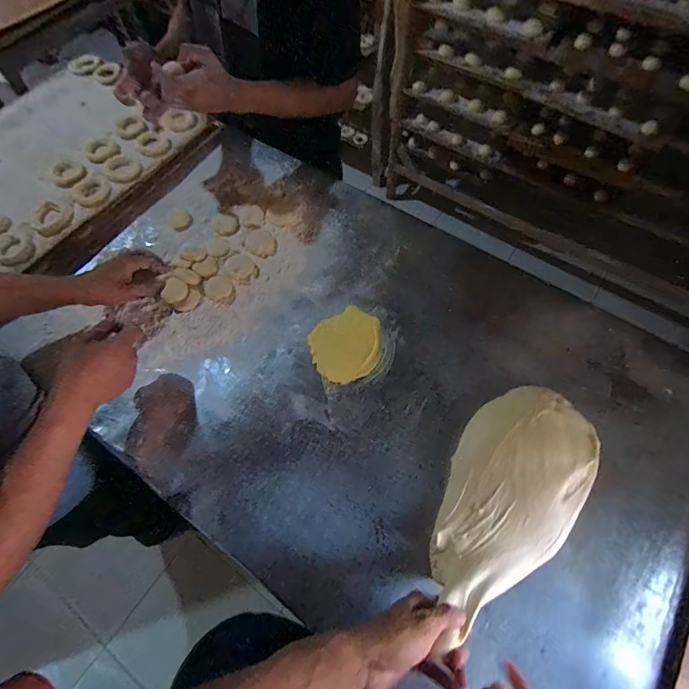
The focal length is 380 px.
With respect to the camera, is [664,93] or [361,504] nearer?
[361,504]

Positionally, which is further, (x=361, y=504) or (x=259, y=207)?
(x=259, y=207)

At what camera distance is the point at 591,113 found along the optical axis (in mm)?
1189

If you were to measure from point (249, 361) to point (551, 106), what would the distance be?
1333mm

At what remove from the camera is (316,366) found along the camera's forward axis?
0.593 m

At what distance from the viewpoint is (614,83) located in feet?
3.663

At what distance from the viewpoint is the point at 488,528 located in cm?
46.5

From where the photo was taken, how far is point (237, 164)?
0.799 metres

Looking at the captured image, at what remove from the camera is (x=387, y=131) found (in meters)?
1.649

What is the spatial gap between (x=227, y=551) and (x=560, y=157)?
5.071 ft

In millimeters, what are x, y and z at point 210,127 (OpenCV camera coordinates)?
(-287, -467, 811)

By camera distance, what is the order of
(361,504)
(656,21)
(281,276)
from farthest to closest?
(656,21) → (281,276) → (361,504)

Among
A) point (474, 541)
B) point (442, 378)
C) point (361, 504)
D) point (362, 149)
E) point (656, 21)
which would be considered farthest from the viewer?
point (362, 149)

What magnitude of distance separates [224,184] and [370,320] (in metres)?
0.442

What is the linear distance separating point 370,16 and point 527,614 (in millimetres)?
1717

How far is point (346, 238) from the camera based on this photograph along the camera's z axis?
0.704m

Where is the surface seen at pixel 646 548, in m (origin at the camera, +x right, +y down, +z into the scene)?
(0.384, 0.260, 0.479)

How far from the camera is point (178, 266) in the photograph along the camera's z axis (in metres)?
0.664

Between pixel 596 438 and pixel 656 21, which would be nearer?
pixel 596 438

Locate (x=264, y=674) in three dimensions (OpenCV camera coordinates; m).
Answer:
(-0.075, 0.308, 0.352)

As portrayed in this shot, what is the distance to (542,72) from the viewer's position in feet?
3.929

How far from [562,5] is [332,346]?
1258 millimetres

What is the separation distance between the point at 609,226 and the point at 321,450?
53.31 inches
